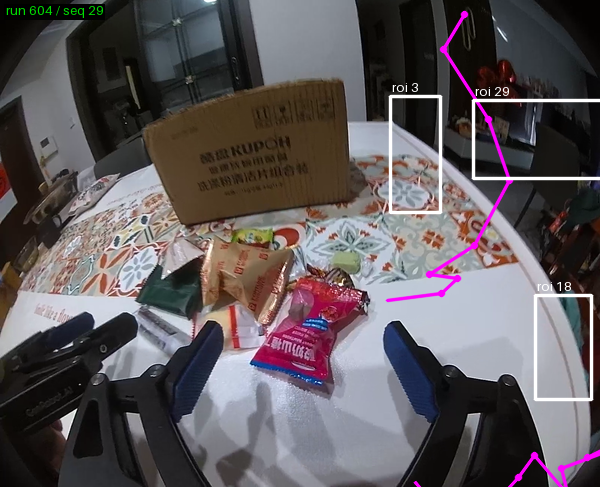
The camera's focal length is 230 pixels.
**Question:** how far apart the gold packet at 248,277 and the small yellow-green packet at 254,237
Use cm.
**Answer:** 8.1

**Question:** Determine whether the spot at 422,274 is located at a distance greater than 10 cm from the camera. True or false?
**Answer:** true

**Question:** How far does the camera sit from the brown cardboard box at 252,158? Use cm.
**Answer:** 23.3

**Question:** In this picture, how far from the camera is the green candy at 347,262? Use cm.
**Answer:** 20.3

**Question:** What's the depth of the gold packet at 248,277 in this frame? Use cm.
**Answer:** 17.4

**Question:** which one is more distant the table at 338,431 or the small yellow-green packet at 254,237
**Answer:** small yellow-green packet

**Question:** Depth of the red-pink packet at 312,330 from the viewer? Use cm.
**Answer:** 14.4

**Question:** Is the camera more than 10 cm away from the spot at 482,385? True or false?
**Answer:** false

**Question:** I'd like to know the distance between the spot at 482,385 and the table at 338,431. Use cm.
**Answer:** 10.0

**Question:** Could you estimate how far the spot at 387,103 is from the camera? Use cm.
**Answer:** 270.3

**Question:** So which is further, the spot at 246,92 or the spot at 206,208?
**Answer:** spot at 206,208

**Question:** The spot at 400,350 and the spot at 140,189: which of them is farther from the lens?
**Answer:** spot at 140,189

